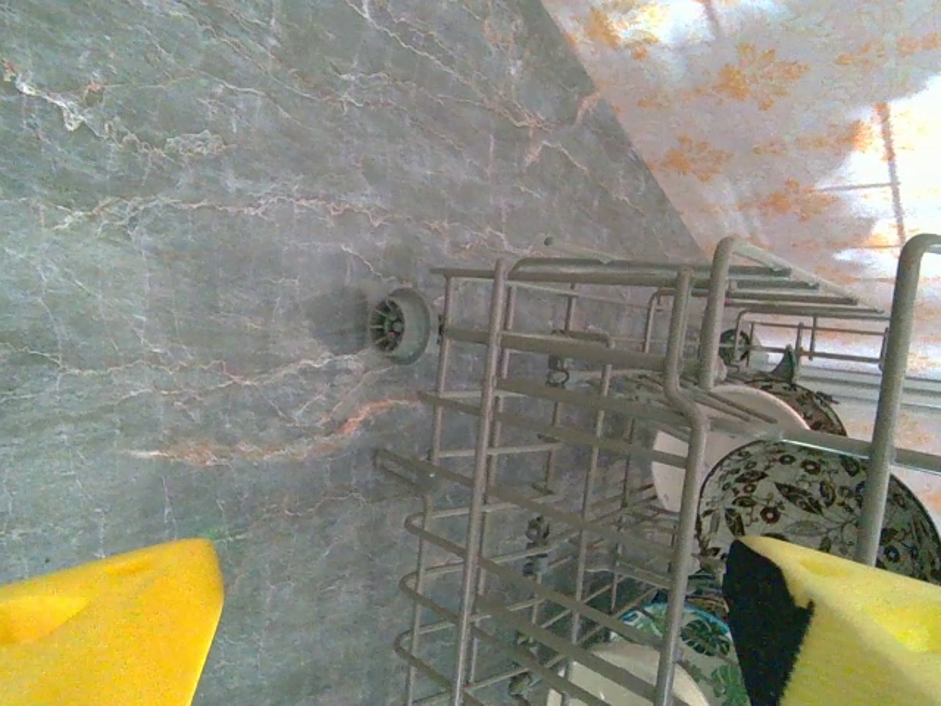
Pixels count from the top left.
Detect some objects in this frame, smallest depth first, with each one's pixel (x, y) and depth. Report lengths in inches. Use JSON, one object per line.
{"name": "black floral plate", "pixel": [807, 497], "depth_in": 13.1}
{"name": "white bowl", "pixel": [640, 661], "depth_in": 14.6}
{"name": "green patterned plate", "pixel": [709, 656], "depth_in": 17.1}

